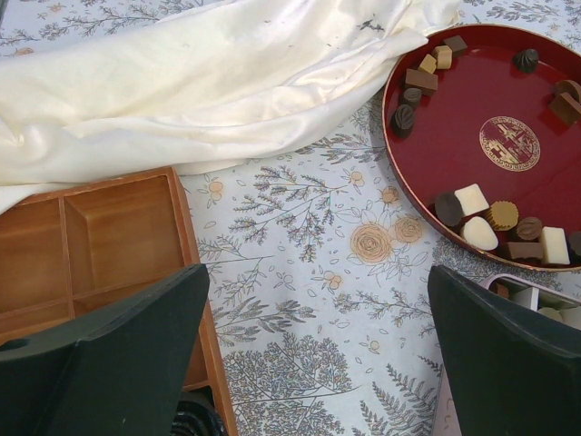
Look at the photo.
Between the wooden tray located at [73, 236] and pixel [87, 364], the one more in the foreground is pixel [87, 364].
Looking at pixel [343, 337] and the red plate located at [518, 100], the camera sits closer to pixel [343, 337].
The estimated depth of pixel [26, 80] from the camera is 34.5 cm.
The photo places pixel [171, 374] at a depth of 11.7 cm.
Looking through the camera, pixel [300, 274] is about 35.1 cm away.
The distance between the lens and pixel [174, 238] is 35.7 cm.
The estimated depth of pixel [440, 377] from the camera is 32.0 cm.
